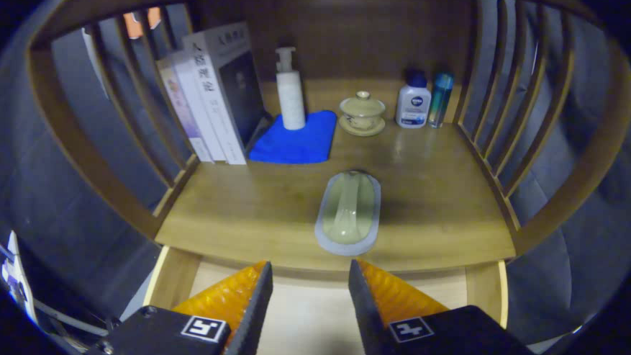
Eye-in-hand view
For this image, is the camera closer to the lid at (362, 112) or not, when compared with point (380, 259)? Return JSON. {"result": false}
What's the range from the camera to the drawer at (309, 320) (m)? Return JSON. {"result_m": 0.294}
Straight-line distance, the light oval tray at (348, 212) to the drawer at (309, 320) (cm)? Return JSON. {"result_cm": 22.4}
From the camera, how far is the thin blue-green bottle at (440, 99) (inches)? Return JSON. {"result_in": 14.9}
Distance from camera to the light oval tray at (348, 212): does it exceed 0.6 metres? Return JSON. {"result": false}
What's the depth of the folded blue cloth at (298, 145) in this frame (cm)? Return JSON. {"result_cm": 40.2}
